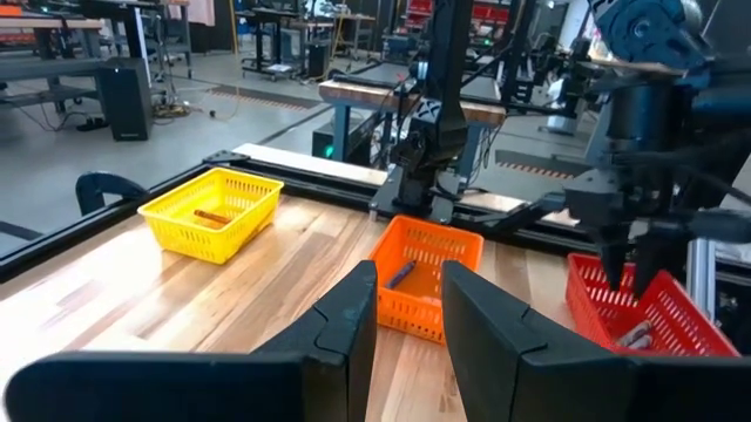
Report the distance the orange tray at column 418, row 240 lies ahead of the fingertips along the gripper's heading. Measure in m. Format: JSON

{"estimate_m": 0.350}

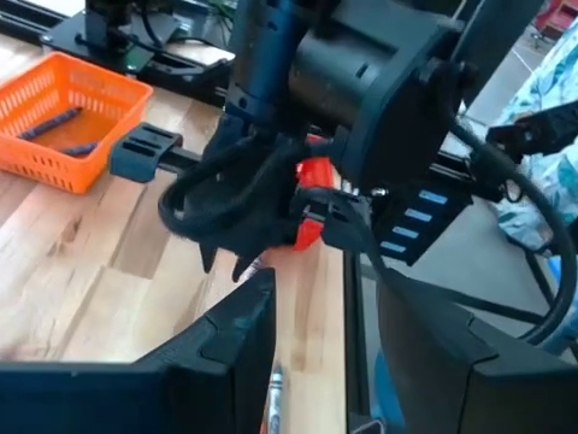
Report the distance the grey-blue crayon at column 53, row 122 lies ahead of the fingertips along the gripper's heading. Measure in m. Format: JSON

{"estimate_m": 0.328}

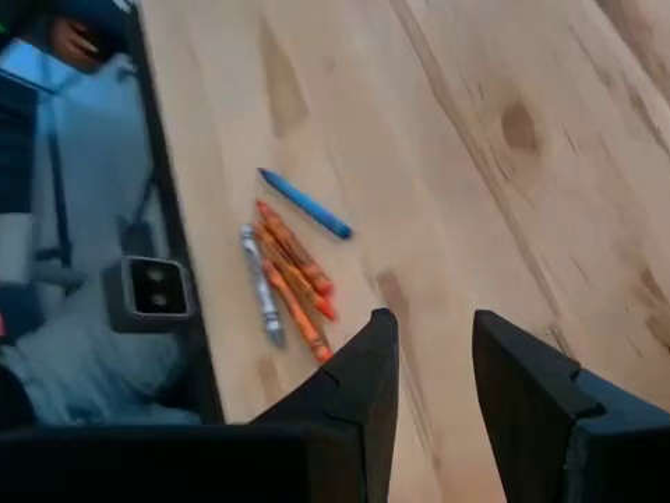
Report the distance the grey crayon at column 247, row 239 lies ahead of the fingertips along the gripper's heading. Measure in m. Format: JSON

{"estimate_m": 0.198}

